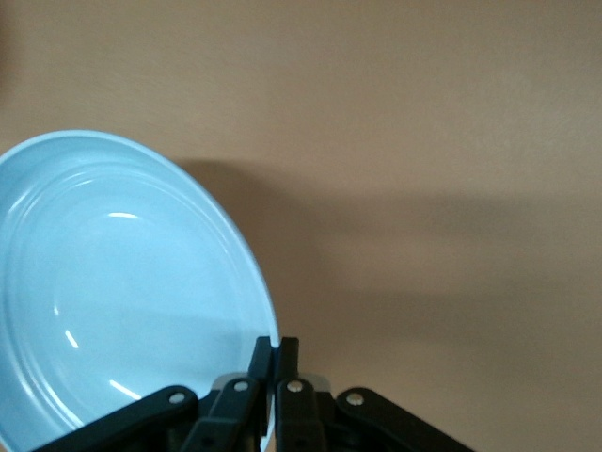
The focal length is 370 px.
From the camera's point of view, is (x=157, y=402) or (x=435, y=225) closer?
(x=157, y=402)

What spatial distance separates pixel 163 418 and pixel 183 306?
7.4 centimetres

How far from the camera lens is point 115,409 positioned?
0.605 feet

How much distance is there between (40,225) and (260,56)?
0.524 ft

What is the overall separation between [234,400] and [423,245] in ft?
0.61

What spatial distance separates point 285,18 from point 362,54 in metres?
0.05

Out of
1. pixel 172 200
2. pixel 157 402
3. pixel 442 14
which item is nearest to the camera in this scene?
pixel 157 402

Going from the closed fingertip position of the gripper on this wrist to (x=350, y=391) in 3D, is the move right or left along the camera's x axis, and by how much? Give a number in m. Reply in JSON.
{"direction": "right", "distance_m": 0.025}

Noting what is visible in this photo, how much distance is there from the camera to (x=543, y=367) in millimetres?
276

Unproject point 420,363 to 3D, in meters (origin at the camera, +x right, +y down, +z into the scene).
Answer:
(0.090, 0.104, 0.276)

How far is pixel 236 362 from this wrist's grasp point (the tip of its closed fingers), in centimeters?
2.2

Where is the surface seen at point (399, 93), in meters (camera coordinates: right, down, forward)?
(0.063, -0.088, 0.238)

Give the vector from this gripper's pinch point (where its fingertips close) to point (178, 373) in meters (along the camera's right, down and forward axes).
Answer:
(-0.051, 0.012, 0.015)

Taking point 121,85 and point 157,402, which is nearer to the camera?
point 157,402

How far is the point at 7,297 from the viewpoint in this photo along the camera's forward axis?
174mm

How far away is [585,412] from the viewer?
28.3 centimetres

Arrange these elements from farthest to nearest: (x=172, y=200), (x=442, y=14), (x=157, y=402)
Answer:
1. (x=442, y=14)
2. (x=172, y=200)
3. (x=157, y=402)

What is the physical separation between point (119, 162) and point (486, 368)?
0.935ft

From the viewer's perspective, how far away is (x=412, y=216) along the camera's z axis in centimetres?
25.4

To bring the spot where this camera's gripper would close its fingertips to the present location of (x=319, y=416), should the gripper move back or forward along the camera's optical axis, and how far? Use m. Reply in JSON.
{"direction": "back", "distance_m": 0.063}

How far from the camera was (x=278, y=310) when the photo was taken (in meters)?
0.27

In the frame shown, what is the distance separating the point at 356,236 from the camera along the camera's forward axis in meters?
0.26

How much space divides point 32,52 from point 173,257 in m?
0.19

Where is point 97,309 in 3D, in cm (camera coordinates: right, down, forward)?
(-10.1, 4.0, 17.7)

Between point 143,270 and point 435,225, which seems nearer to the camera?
point 143,270

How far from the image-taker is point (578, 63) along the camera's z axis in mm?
233

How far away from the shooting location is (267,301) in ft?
0.48
